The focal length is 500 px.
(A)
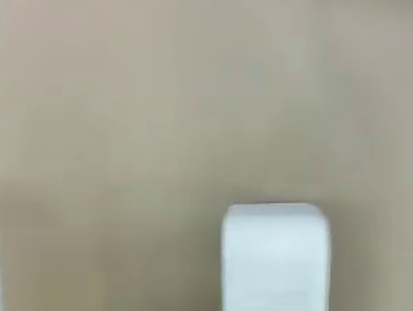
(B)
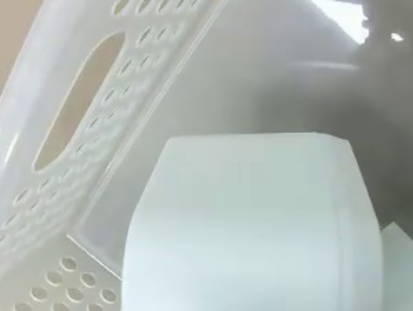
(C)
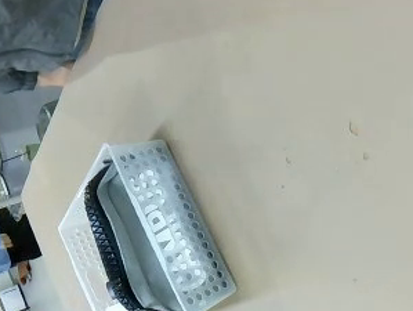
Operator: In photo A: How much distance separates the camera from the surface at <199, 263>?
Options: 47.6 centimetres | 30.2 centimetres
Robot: 30.2 centimetres
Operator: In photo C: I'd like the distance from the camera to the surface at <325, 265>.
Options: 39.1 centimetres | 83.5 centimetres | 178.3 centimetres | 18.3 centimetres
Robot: 39.1 centimetres
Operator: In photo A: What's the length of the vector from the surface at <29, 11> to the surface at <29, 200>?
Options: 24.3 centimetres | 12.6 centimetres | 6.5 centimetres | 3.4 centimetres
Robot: 12.6 centimetres
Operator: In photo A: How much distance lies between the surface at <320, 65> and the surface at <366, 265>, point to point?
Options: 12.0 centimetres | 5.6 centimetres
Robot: 12.0 centimetres
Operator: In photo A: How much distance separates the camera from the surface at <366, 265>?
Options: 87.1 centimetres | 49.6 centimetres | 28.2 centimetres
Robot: 28.2 centimetres
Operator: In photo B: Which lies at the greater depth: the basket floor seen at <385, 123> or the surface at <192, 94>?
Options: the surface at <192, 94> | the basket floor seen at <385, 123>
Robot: the surface at <192, 94>
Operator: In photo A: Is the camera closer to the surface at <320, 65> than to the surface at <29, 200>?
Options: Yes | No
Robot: Yes
